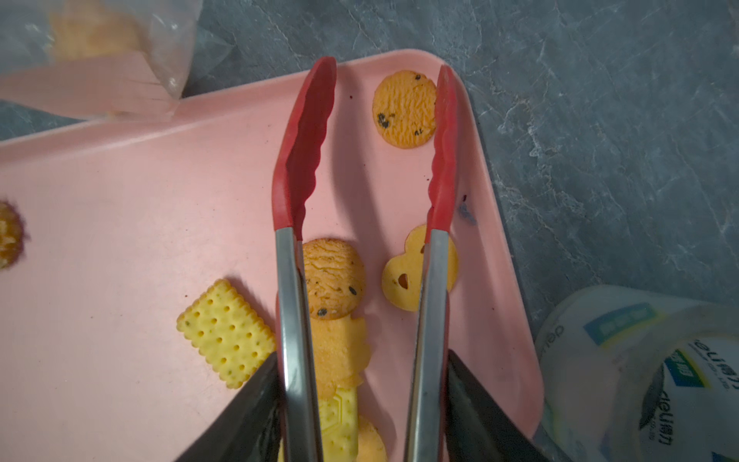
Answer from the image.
(1) In terms of the image's left and right, which way does the cookie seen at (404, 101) go to reach the pink tray seen at (142, 203)?
Solution: left
(2) For moving the cookie to the pink tray seen at (142, 203), state the direction in the image: up or down.
Solution: down
